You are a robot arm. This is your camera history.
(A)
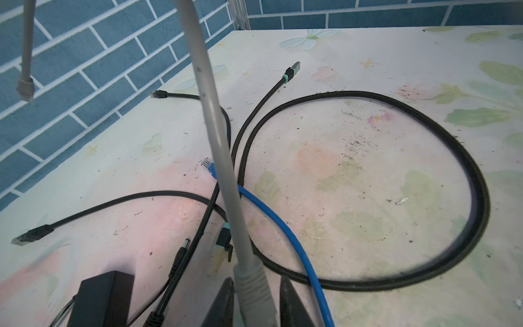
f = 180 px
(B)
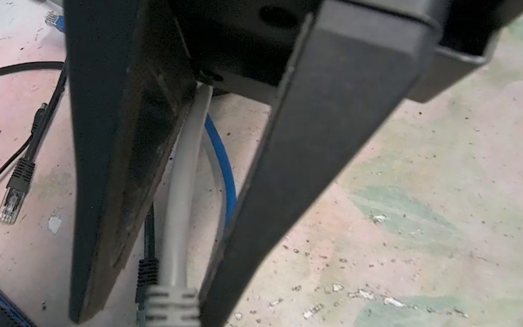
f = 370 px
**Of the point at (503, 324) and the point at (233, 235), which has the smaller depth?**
the point at (233, 235)

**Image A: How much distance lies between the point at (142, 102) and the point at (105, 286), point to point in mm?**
366 mm

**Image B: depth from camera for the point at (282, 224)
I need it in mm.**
73 mm

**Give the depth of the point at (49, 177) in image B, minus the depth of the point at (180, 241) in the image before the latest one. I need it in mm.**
51 mm

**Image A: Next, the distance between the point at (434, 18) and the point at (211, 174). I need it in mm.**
484 mm

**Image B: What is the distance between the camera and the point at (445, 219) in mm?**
225 mm

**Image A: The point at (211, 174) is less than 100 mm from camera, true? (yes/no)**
no

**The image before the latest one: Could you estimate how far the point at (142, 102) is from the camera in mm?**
403 mm

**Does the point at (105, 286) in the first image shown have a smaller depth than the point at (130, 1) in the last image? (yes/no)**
no

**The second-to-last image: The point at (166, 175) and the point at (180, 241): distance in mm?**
101 mm

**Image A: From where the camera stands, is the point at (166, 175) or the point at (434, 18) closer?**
the point at (166, 175)

